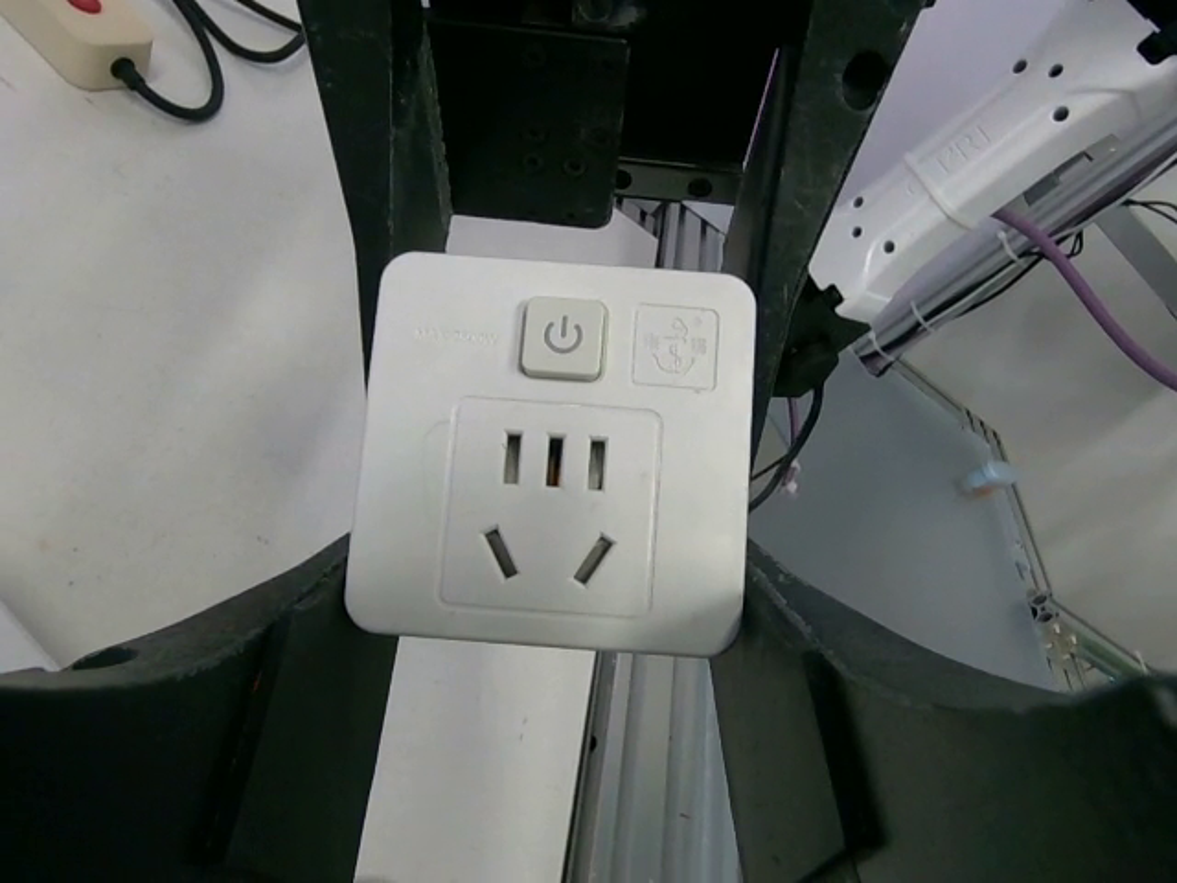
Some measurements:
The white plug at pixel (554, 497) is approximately 5.7 centimetres in width.
